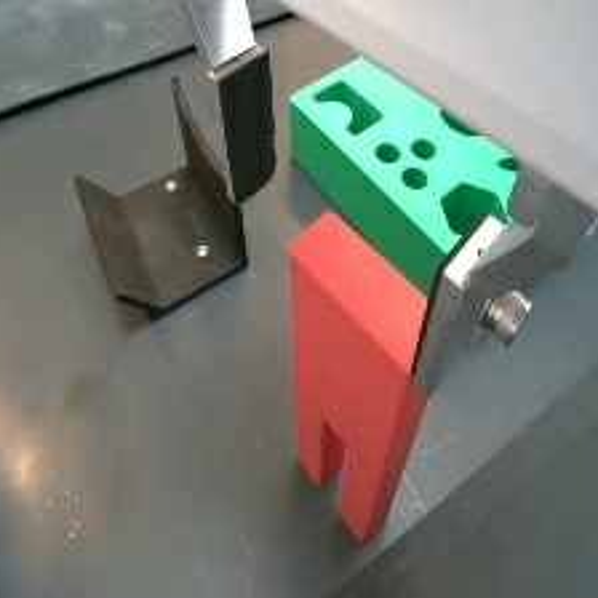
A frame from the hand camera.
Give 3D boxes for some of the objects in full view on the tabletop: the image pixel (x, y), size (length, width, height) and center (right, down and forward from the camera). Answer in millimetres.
black metal bracket: [161, 244]; [116, 103, 51]; [-117, -43, 361] mm

